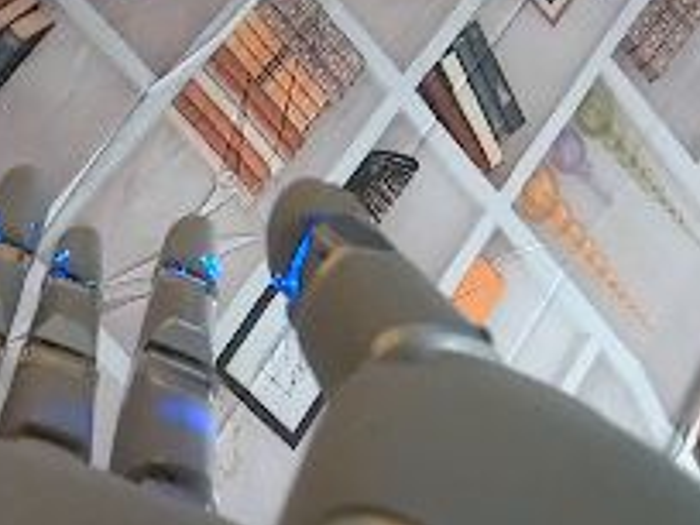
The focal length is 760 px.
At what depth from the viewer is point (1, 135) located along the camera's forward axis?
1.625 feet

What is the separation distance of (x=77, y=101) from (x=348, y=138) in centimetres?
24.0

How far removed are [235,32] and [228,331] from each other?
0.226m

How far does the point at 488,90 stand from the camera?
0.780 metres

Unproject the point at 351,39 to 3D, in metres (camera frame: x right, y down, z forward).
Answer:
(-0.005, -0.178, 0.698)

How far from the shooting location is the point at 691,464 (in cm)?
87.5

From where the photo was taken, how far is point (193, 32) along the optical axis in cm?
60.4

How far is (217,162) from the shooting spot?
0.601 meters

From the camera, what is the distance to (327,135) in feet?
2.193

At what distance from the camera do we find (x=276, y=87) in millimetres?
644

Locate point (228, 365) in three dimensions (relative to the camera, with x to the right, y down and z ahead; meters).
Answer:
(-0.093, 0.073, 0.589)

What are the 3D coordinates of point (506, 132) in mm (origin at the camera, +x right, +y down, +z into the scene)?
(127, -110, 784)

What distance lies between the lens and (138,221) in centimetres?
55.4

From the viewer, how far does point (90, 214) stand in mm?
530
